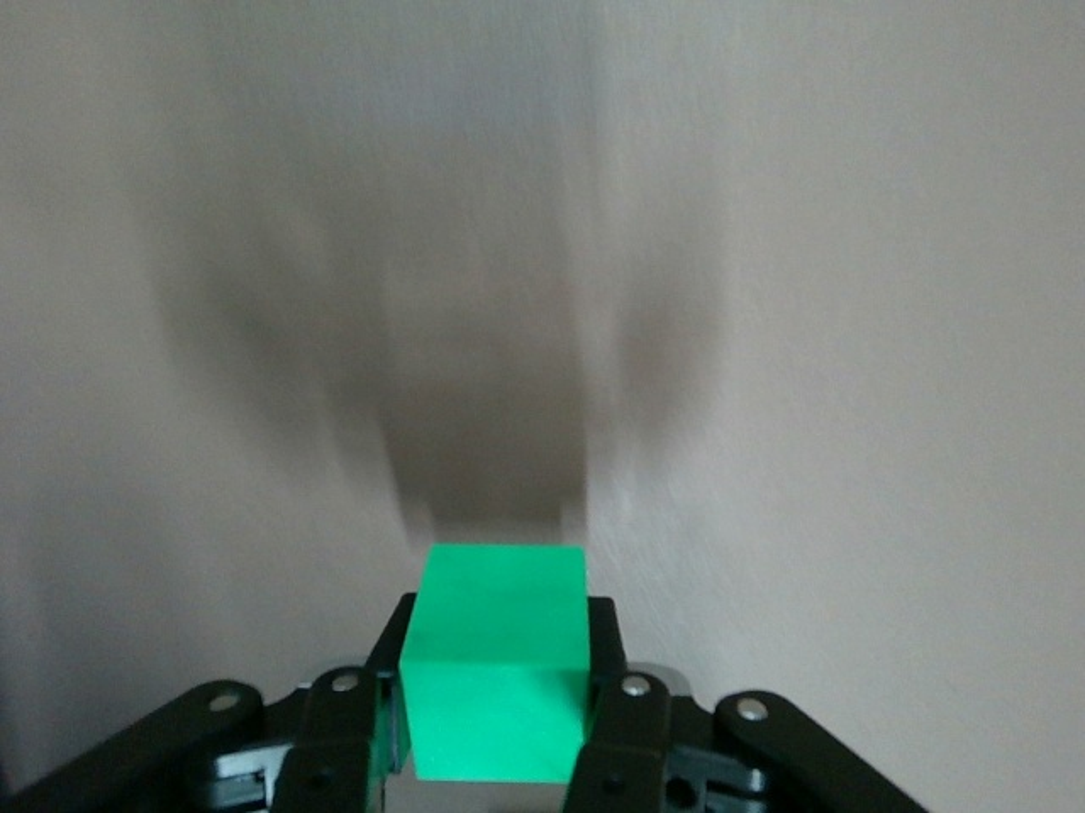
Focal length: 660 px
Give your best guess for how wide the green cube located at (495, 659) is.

It measures about 0.034 m.

